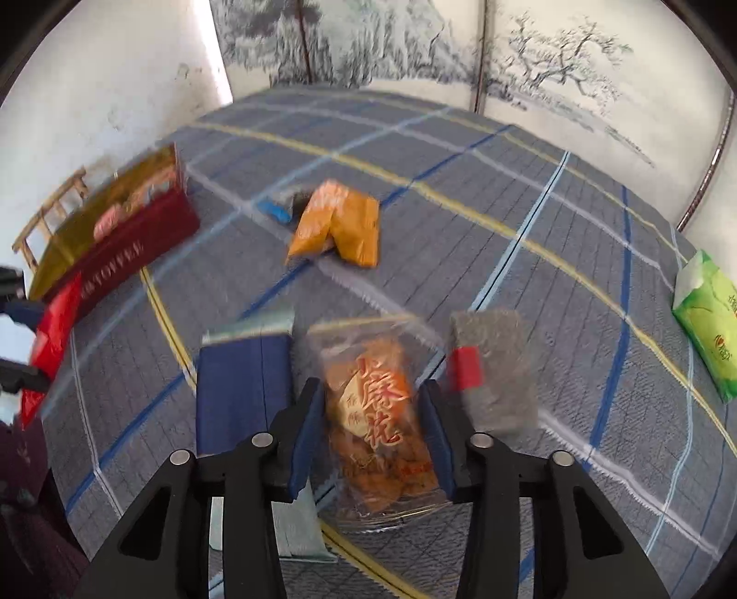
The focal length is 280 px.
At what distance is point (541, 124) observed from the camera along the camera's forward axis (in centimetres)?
38.7

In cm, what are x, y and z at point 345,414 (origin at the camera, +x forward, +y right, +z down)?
(11.2, -1.0, 4.2)

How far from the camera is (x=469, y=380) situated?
111 mm

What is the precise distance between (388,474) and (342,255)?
12.8 centimetres

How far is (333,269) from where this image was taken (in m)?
0.179

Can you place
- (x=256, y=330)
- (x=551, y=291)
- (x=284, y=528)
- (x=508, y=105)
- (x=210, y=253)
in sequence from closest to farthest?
(x=284, y=528)
(x=256, y=330)
(x=551, y=291)
(x=210, y=253)
(x=508, y=105)

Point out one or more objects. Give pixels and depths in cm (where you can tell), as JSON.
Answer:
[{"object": "red tag", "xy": [467, 368], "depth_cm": 11.4}, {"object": "orange packet", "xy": [341, 226], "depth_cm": 16.3}, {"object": "green pack", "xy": [709, 318]}]

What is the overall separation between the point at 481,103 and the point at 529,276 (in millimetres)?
514

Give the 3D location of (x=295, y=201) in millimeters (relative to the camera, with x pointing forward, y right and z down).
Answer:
(191, -54, -81)

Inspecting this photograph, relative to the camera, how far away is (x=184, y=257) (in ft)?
0.649

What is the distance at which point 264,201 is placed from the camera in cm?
23.0

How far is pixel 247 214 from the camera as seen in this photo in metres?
0.221

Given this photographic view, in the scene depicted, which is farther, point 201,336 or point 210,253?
point 210,253

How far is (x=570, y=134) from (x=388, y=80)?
1.428ft

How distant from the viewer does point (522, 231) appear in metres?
0.196

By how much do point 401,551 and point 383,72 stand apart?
801 mm

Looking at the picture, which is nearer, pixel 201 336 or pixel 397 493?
pixel 397 493

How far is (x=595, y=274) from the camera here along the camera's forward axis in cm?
17.2
